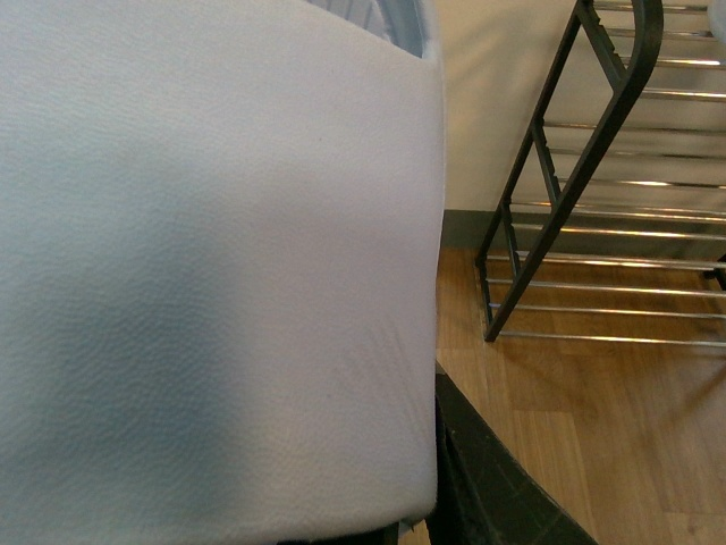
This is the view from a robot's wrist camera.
Let me know the depth of point (256, 48). Report lengths in mm. 63 mm or so.
Let me know the depth of point (496, 384). Report lengths in mm. 637 mm or so.
Let me know the depth of point (302, 353). Report lengths in mm. 61 mm or so.
Let me know the depth of point (602, 318). Report lengths in mm. 698 mm or so.
Let me know the depth of point (413, 510). Report lengths in mm. 63 mm or so.
Let me know the depth of point (611, 120). Report lengths in mm. 354 mm or so.
Kindly provide the distance between point (602, 318) and point (302, 353). Report lengths in mm. My estimate is 744 mm.
